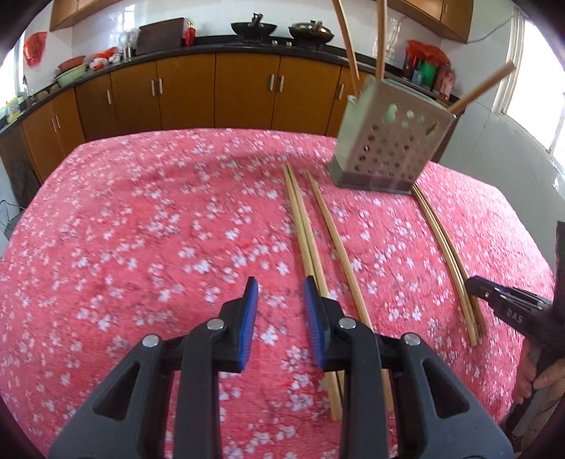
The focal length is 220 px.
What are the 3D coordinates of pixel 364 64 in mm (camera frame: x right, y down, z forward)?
(738, -1470, 1391)

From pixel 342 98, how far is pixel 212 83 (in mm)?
831

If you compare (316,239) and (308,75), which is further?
(308,75)

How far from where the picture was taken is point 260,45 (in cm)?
97.5

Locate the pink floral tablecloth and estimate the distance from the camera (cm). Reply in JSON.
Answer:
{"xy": [142, 229], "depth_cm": 17.7}

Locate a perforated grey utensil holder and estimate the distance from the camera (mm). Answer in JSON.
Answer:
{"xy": [387, 147], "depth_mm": 221}

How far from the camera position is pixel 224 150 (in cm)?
28.3

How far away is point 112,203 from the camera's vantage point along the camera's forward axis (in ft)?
0.63

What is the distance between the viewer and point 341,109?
4.105 ft

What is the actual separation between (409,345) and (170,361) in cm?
8.8

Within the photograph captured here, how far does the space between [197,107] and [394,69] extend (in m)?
1.76

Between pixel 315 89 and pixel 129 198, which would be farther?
pixel 315 89

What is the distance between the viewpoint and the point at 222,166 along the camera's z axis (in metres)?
0.26

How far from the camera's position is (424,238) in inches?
8.81

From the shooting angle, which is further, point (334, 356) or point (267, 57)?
point (267, 57)

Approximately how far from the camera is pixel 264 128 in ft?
4.40

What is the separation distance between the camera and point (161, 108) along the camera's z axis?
1.10 metres

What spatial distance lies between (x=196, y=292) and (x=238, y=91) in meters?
1.33

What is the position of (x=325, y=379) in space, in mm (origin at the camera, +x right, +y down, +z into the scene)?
(30, 100, 119)
